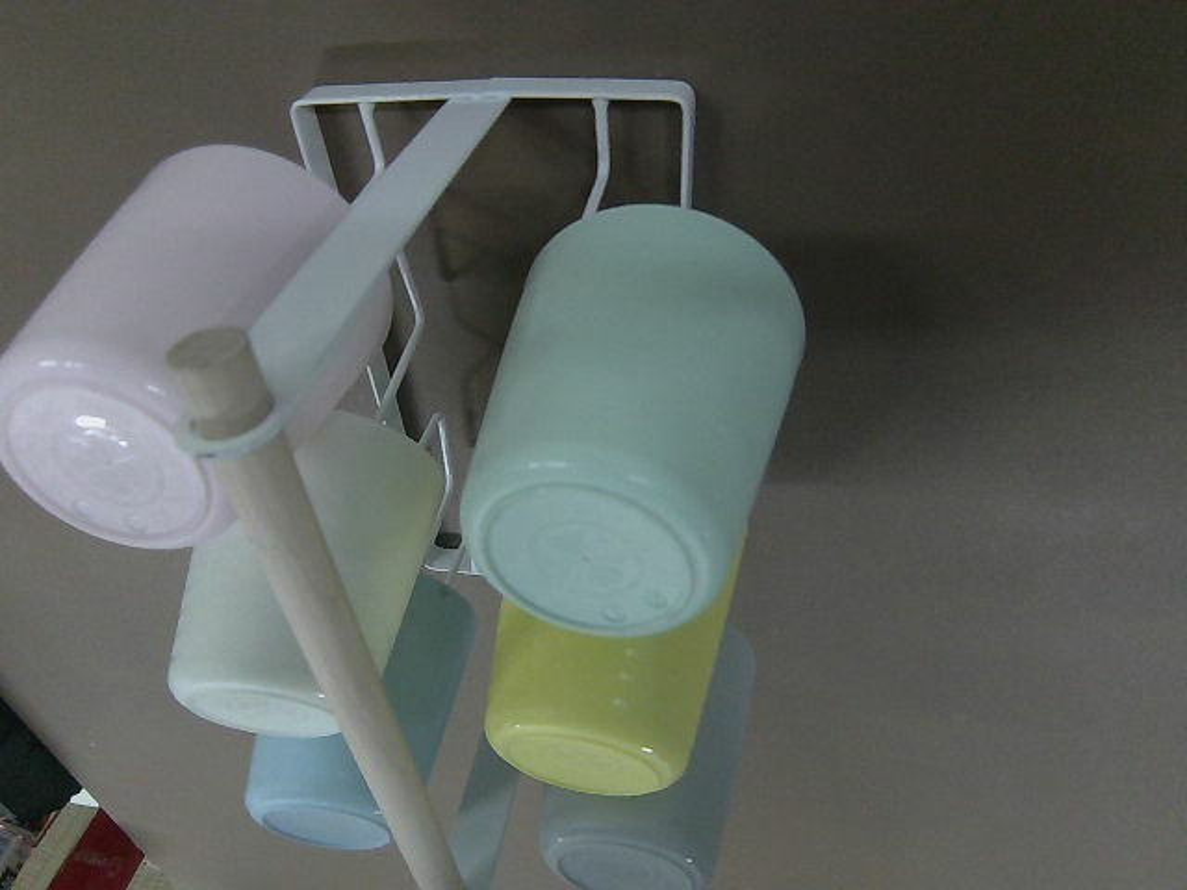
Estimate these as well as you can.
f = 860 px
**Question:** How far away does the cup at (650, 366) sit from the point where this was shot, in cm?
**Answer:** 17.3 cm.

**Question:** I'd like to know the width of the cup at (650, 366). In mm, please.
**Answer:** 61 mm.

